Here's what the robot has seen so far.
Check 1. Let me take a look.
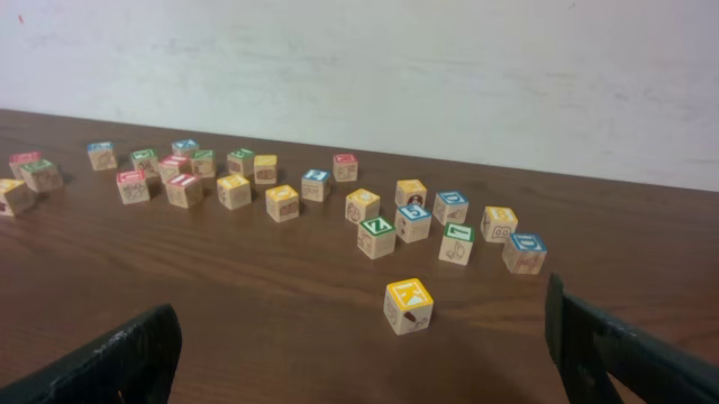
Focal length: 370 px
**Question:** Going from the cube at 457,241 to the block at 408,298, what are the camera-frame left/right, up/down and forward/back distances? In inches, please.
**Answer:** 2.4 inches to the left; 1.5 inches down; 3.0 inches back

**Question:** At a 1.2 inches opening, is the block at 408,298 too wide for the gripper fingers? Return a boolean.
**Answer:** true

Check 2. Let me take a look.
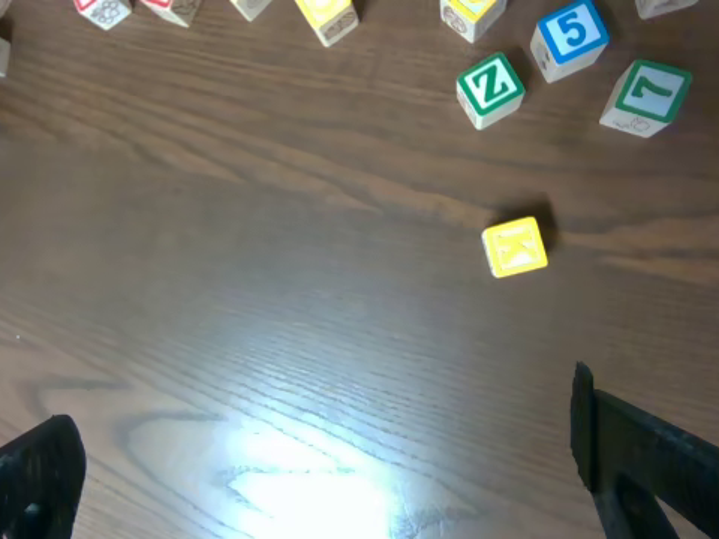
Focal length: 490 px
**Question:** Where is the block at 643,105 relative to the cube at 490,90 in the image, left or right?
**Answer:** right

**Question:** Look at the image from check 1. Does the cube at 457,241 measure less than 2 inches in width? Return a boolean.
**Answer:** true

